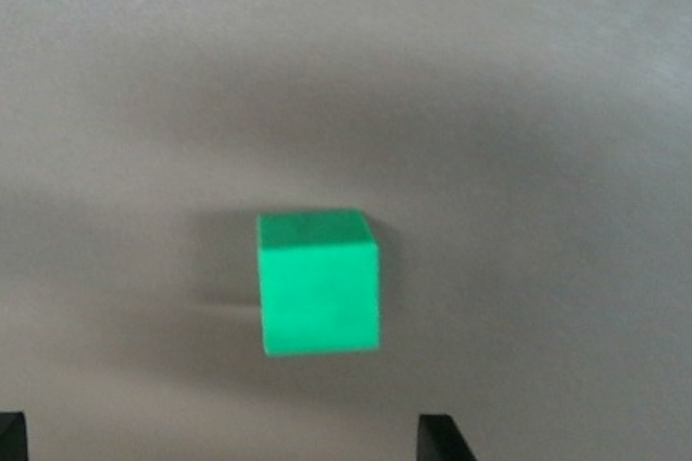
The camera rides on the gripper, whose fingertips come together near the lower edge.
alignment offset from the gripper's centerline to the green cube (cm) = right: 2.5; up: 4.7
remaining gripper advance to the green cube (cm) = 2.5
